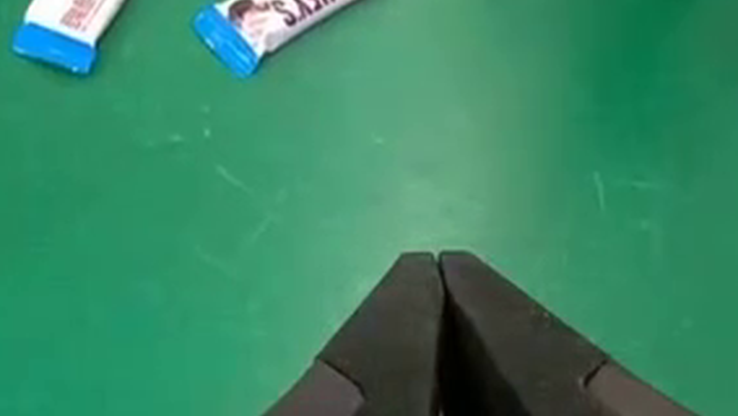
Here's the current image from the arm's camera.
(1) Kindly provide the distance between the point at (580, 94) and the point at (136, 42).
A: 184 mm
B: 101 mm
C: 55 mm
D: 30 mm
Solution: A
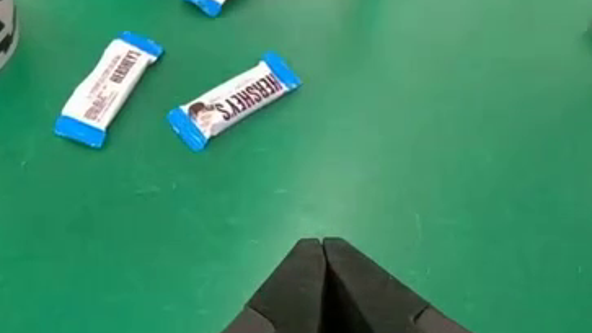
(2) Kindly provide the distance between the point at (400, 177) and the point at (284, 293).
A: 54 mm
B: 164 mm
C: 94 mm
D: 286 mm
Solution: D
